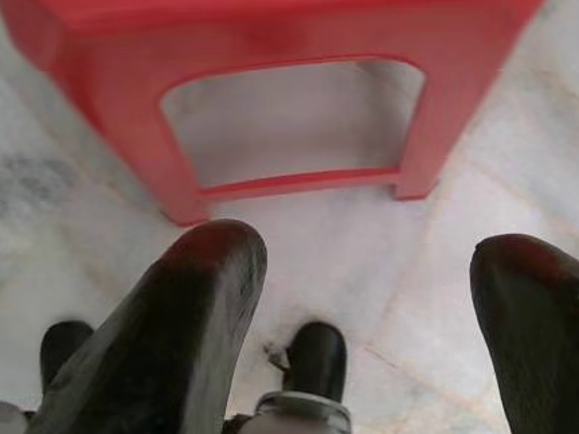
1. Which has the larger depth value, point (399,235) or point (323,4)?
Of the two, point (399,235) and point (323,4), the farther is point (399,235).
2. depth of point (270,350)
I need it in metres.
The depth at point (270,350) is 0.636 m.
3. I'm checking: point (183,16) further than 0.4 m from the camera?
no
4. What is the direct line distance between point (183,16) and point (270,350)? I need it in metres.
The distance separating point (183,16) and point (270,350) is roughly 0.475 m.
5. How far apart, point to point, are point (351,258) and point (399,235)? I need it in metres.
The Euclidean distance from point (351,258) to point (399,235) measures 0.065 m.
